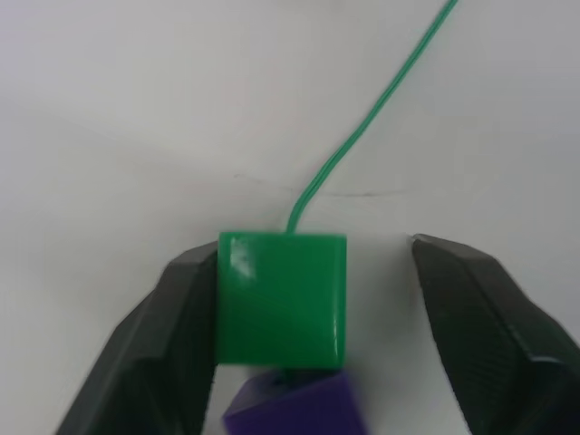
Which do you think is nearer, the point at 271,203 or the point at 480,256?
the point at 480,256

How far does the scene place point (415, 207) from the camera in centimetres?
10.3

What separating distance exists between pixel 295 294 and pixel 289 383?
2.2 centimetres

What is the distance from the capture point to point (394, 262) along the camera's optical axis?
0.329 ft

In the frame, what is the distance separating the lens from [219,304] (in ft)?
0.26

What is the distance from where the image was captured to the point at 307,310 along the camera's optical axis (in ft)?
0.25

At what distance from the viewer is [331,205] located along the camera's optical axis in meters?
0.10

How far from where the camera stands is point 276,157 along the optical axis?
10.9 cm

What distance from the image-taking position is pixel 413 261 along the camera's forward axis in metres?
0.10

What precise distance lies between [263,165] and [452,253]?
2.31 inches

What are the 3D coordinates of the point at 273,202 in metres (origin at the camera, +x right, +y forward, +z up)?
(-0.005, 0.106, 0.004)

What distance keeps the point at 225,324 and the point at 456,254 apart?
0.05m

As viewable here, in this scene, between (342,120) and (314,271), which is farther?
(342,120)

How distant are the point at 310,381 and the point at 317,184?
5.3 centimetres

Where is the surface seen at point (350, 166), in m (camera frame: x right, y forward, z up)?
(0.018, 0.106, 0.015)

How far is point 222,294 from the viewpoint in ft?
0.26

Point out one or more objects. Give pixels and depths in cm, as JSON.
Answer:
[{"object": "purple cube", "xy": [298, 407], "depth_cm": 7.4}]
